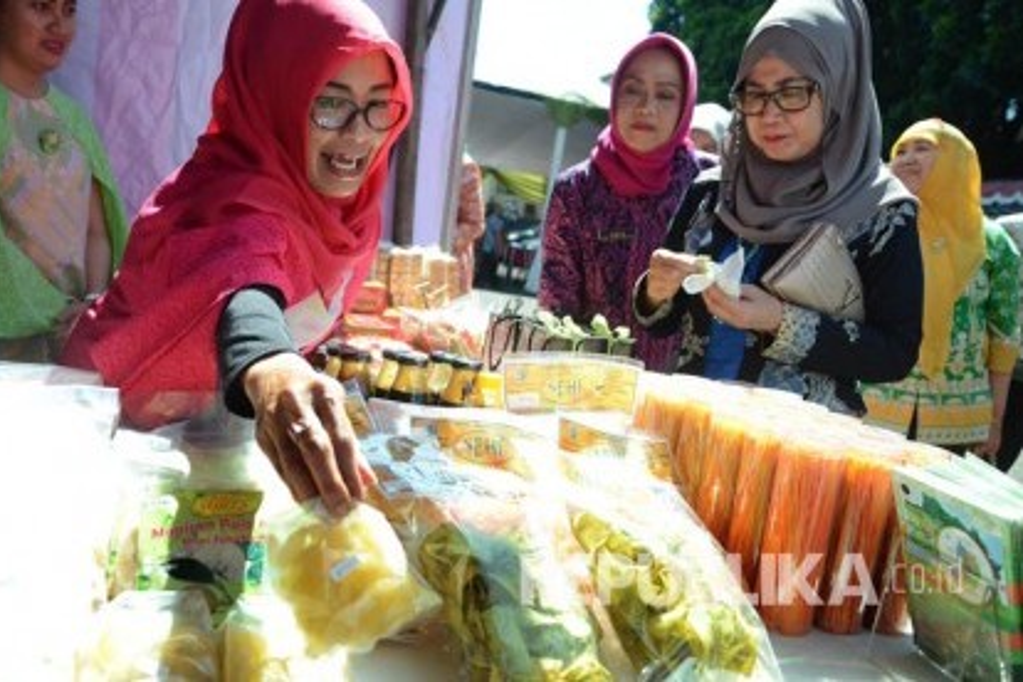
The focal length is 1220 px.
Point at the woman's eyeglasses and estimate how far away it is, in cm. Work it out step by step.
Pixel: (349, 112)
Edge pixels: (310, 112), (404, 114)
Size in pixels = sqrt((404 - 310)^2 + (114 - 112)^2) = 94 px
Actual size ≈ 12.6 cm
Depth = focal length * actual size / size in pixels = 1220 * 12.6 / 94 = 163.5 cm
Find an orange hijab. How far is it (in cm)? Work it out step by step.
Pixel: (947, 233)
Edge pixels: (942, 369), (947, 124)
Size in pixels = sqrt((947 - 942)^2 + (369 - 124)^2) = 245 px
Actual size ≈ 55.8 cm
Depth = focal length * actual size / size in pixels = 1220 * 55.8 / 245 = 277.9 cm
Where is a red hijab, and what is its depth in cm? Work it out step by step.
Pixel: (658, 159)
Edge pixels: (626, 196), (673, 38)
Size in pixels = sqrt((673 - 626)^2 + (196 - 38)^2) = 165 px
Actual size ≈ 31.3 cm
Depth = focal length * actual size / size in pixels = 1220 * 31.3 / 165 = 231.4 cm
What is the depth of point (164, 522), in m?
1.18
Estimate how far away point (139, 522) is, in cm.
117.6
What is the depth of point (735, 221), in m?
1.87
